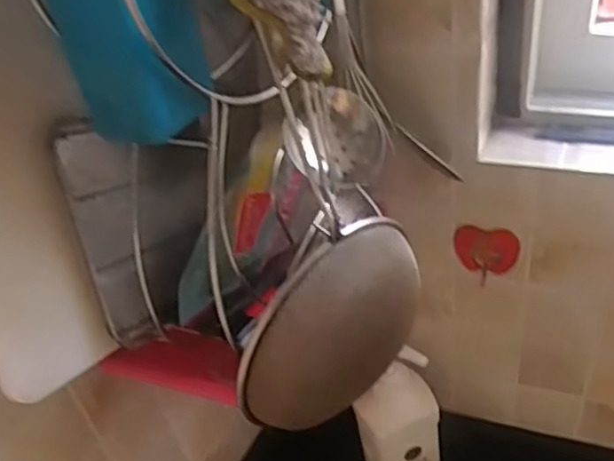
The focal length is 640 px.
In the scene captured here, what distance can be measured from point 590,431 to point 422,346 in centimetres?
22.1

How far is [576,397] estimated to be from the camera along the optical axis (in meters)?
0.68

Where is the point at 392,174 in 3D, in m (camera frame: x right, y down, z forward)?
(0.083, -0.048, 0.610)

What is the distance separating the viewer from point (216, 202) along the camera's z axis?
378 mm

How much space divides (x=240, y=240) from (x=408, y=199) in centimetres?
21.3

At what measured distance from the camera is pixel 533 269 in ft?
2.00

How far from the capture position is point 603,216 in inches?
21.82

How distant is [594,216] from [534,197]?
0.179 feet

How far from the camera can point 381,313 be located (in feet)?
1.48

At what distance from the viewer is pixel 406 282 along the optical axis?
46.7 cm

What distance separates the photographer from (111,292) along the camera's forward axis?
16.43 inches

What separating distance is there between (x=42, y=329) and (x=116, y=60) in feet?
0.52

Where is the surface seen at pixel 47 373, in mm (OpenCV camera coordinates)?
(-149, 85, 375)

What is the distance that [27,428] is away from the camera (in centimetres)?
46.5

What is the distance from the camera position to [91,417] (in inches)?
20.44

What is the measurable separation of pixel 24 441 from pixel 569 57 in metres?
0.57

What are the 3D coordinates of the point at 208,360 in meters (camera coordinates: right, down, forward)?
(-0.072, 0.100, 0.479)
